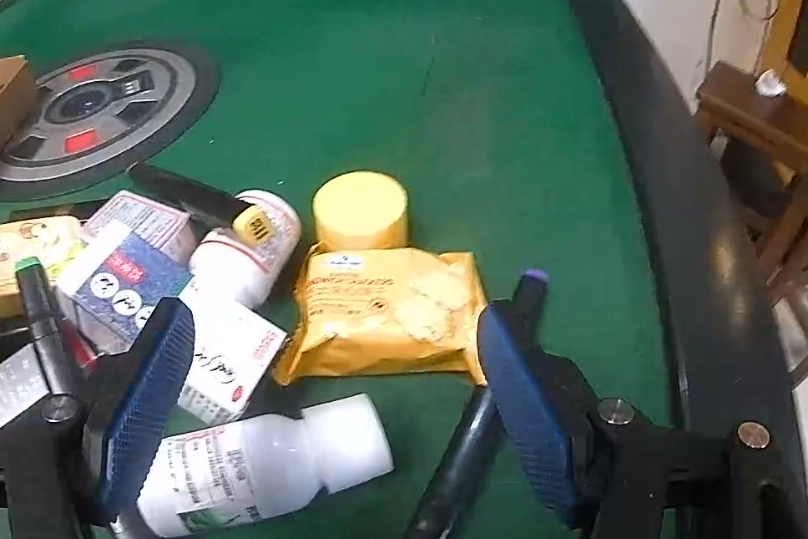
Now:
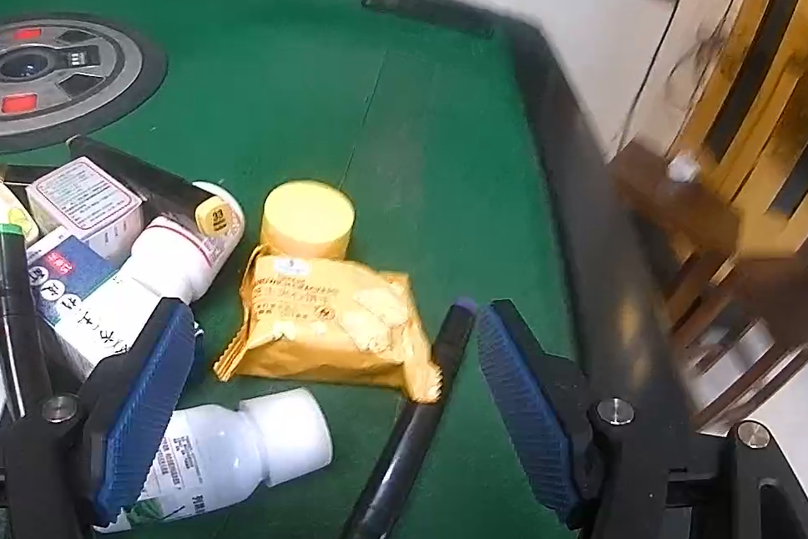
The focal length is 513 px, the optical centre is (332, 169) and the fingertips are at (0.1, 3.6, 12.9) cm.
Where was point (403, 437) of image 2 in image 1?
[471, 426]
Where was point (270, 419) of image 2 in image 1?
[325, 427]
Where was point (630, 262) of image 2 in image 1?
[718, 201]
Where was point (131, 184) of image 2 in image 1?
[181, 203]
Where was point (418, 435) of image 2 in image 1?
[486, 423]
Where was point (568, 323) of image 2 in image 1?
[652, 279]
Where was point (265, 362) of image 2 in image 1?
[324, 361]
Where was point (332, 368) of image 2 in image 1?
[392, 361]
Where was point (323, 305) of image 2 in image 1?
[377, 298]
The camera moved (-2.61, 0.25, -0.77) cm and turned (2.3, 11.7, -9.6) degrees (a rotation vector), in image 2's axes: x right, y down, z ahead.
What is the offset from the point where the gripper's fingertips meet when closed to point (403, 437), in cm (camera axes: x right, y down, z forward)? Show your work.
Same point in image 1: (471, 426)
Lens distortion: noticeable, but triangulation still works here
Corrected for the turn = (471, 426) rotated by (-2.3, -11.7, 9.6) degrees = (319, 456)
Shift in x = 319 - 403 = -84 px
Pixels from centre = 319 - 332 = -13 px
Depth = (focal length * move right - pixels from centre * move ahead) / shift = (513 * (-2.61) - (-13) * (-0.77)) / (-84) = (-1338.93 - 10.01) / (-84) = -1348.94 / (-84) = 16.1 cm
Right of the camera: about 2.5 cm
Down from the camera: about 9.4 cm
From the fingertips = (right, down, depth) - fingertips = (2.5, 9.4, 16.1) - (0.1, 3.6, 12.9) = (2.4, 5.8, 3.2) cm
Between the fingers? no
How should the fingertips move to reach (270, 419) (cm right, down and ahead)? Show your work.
Same point in image 1: (325, 427)
Lens distortion: noticeable, but triangulation still works here
Corrected for the turn = (325, 427) rotated by (-2.3, -11.7, 9.6) degrees = (170, 448)
Shift in x = 170 - 270 = -100 px
Pixels from centre = 170 - 332 = -162 px
Depth = (focal length * move right - pixels from centre * move ahead) / shift = (513 * (-2.61) - (-162) * (-0.77)) / (-100) = (-1338.93 - 124.74) / (-100) = -1463.67 / (-100) = 14.6 cm
Right of the camera: about -1.9 cm
Down from the camera: about 7.8 cm
From the fingertips = (right, down, depth) - fingertips = (-1.9, 7.8, 14.6) - (0.1, 3.6, 12.9) = (-2.0, 4.2, 1.7) cm
Between the fingers? no
